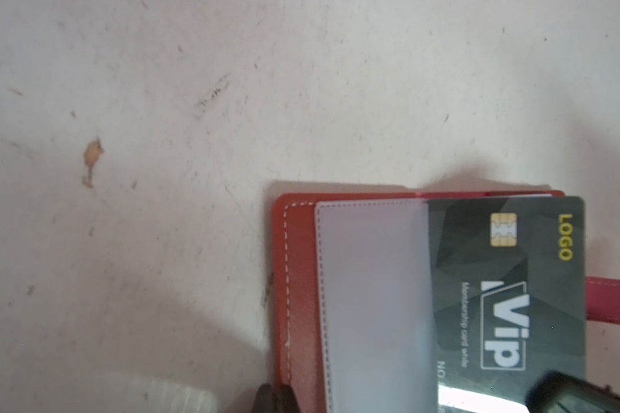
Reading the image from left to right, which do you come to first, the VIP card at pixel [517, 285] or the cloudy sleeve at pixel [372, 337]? the cloudy sleeve
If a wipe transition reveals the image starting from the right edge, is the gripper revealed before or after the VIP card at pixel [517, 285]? after
